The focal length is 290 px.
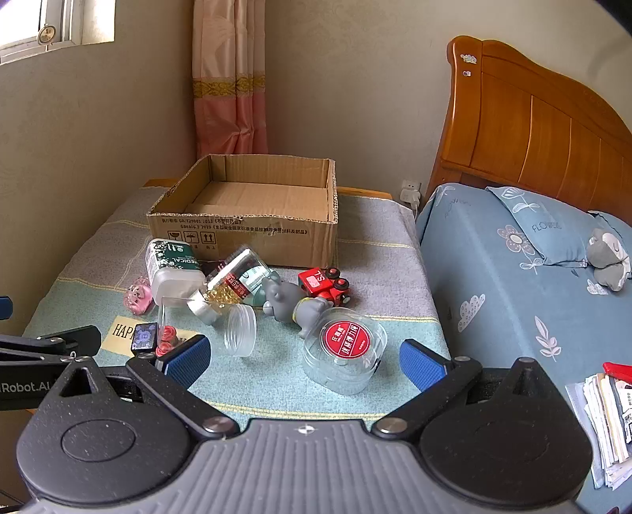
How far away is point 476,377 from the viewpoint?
0.077 m

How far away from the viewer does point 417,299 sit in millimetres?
374

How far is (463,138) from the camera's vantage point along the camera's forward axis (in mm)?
889

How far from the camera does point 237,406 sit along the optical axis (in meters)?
0.253

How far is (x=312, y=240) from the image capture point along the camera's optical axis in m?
0.368

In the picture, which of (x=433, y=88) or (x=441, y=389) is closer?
(x=441, y=389)

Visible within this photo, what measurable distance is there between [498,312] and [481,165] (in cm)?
66.8

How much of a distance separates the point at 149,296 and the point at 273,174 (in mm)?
349

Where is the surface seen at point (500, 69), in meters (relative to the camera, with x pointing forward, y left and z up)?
(0.740, -0.751, 0.778)

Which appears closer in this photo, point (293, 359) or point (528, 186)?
point (293, 359)

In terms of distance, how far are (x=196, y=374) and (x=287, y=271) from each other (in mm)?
288

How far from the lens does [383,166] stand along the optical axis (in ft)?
3.929

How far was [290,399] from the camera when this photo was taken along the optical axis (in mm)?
264

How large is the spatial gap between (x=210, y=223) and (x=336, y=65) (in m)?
0.975

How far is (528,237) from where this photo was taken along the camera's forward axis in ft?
2.413

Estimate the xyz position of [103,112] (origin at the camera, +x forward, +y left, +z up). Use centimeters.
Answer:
(44.5, 42.6, 33.6)
